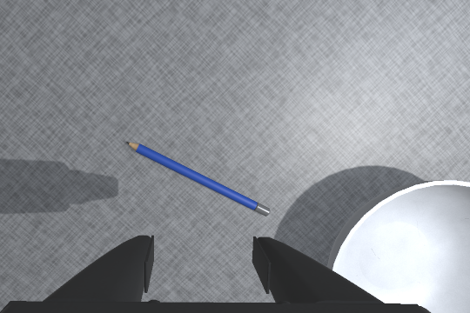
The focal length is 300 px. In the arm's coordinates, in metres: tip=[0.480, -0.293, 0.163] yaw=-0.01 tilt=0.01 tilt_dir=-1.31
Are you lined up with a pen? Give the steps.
Pen: at (200, 178)
Where the gripper would land: (194, 186)
Offset right in the image ≈ 0.004 m
Offset up in the image ≈ 0.009 m
Image right, in the arm's axes = (cos(yaw), sin(yaw)) = (cos(-0.01), sin(-0.01)) = (1.000, -0.010)
Image up, in the arm's axes = (-sin(yaw), cos(yaw)) = (0.010, 1.000)
Move = offset right × image right + offset up × image up = 0.004 × (1.000, -0.010) + 0.009 × (0.010, 1.000) = (0.004, 0.009) m
New position = tip + move = (0.480, -0.293) + (0.004, 0.009) = (0.484, -0.284) m
Length of the move = √(0.004² + 0.009²) = 0.010 m
Lined up (within 0.02 m)? 0.010 < 0.02, so yes
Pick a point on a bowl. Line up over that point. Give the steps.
Bowl: at (412, 249)
Where the gripper would land: (194, 186)
Offset right in the image ≈ 0.190 m
Offset up in the image ≈ -0.050 m
Image right, in the arm's axes = (cos(yaw), sin(yaw)) = (cos(-0.01), sin(-0.01)) = (1.000, -0.010)
Image up, in the arm's axes = (-sin(yaw), cos(yaw)) = (0.010, 1.000)
Move = offset right × image right + offset up × image up = 0.190 × (1.000, -0.010) + (-0.050) × (0.010, 1.000) = (0.190, -0.052) m
New position = tip + move = (0.480, -0.293) + (0.190, -0.052) = (0.670, -0.345) m
Length of the move = √(0.190² + (-0.052)²) = 0.197 m
Lined up already (within 0.02 m)? 0.197 ≥ 0.02, so no
